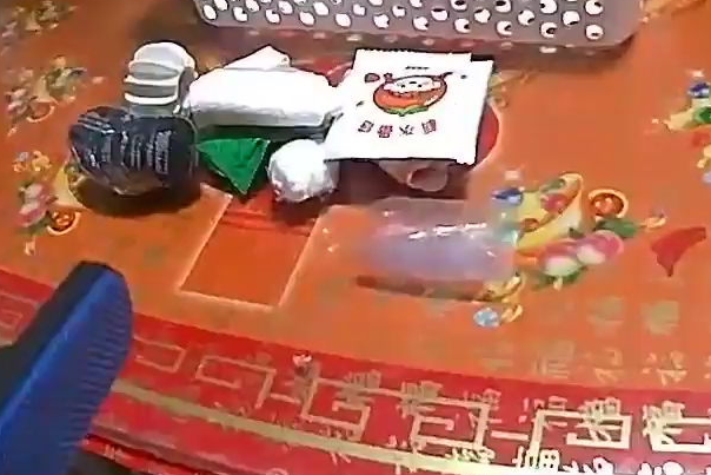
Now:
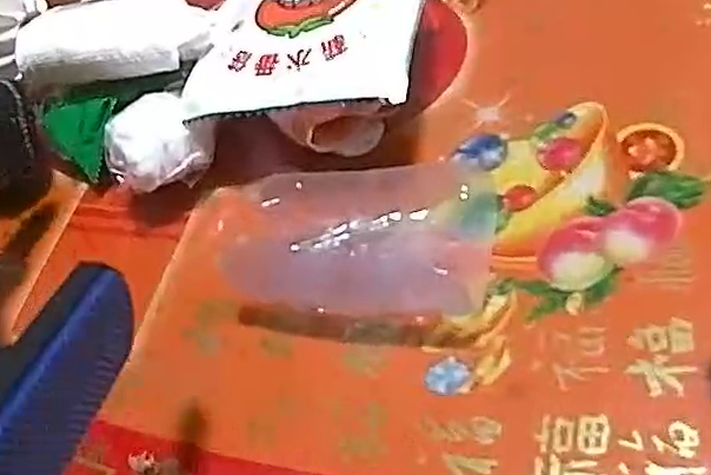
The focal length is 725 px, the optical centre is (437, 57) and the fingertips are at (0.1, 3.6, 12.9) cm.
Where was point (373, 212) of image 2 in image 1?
[443, 225]
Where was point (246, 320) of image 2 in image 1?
[361, 283]
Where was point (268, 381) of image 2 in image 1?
[377, 318]
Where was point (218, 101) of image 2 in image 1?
[351, 151]
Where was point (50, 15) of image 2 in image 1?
[215, 75]
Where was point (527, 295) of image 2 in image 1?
[532, 278]
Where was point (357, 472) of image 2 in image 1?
[433, 366]
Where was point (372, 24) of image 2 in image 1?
[453, 114]
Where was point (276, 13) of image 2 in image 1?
[387, 98]
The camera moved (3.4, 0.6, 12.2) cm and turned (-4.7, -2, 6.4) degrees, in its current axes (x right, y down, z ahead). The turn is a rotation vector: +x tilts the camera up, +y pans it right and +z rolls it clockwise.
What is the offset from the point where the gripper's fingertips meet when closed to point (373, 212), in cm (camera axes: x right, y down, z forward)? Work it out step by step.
In image 1: (443, 225)
Lens distortion: small
Without the rotation = (443, 225) rotated by (4.7, 2, -6.4) degrees = (483, 161)
Disparity in x = 483 - 373 = 110 px
Pixels from centre = 483 - 437 = 46 px
Depth = (focal length · move right - pixels from centre · move ahead) / disparity = (725 · 3.4 - 46 · 12.2) / 110 = (2465 - 561.2) / 110 = 1903.8 / 110 = 17.3 cm
Right of the camera = (x - centre x) · depth / focal length = (373 - 437) · 17.3 / 725 = -1.5 cm
Down from the camera = (y - centre y) · depth / focal length = (212 - 57) · 17.3 / 725 = 3.7 cm
Offset = (right, down, depth) - fingertips = (-1.5, 3.7, 17.3) - (0.1, 3.6, 12.9) = (-1.6, 0.1, 4.4) cm
Between the fingers? no
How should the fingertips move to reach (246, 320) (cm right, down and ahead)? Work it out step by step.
In image 1: (361, 283)
Lens distortion: noticeable, but triangulation still works here
Without the rotation = (361, 283) rotated by (4.7, 2, -6.4) degrees = (410, 224)
Disparity in x = 410 - 246 = 164 px
Pixels from centre = 410 - 437 = -27 px
Depth = (focal length · move right - pixels from centre · move ahead) / disparity = (725 · 3.4 - (-27) · 12.2) / 164 = (2465 - (-329.4)) / 164 = 2794.4 / 164 = 17.0 cm
Right of the camera ≈ -4.8 cm
Down from the camera ≈ 6.6 cm
Offset = (right, down, depth) - fingertips = (-4.8, 6.6, 17.0) - (0.1, 3.6, 12.9) = (-4.9, 3.0, 4.1) cm
Between the fingers? no
